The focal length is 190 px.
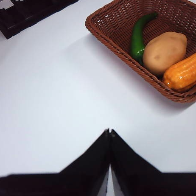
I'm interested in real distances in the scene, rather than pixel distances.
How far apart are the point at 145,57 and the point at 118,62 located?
0.282 feet

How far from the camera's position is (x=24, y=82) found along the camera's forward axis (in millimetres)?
447

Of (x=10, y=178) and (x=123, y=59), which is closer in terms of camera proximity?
(x=10, y=178)

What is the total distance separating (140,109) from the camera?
0.347m

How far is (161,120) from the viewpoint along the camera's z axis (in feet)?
1.074

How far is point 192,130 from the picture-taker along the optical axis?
1.009ft

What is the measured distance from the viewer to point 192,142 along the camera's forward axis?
297mm

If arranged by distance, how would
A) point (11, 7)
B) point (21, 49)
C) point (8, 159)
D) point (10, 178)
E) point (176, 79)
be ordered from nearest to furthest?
point (10, 178) → point (176, 79) → point (8, 159) → point (21, 49) → point (11, 7)

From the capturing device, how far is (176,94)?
11.05 inches

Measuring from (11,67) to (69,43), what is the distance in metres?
0.150

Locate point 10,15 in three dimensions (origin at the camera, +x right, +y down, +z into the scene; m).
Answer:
(-0.252, -0.239, 0.571)

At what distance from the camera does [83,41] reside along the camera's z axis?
0.477 m

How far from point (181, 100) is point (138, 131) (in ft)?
0.295

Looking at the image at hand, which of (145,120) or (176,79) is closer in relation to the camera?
(176,79)

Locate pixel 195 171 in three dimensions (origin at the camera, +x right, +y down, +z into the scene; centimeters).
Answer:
(14.4, 10.8, 27.7)

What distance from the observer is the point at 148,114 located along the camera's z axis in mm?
339

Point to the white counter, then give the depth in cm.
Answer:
(46, 92), 41.8 cm

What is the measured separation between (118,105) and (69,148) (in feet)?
0.384
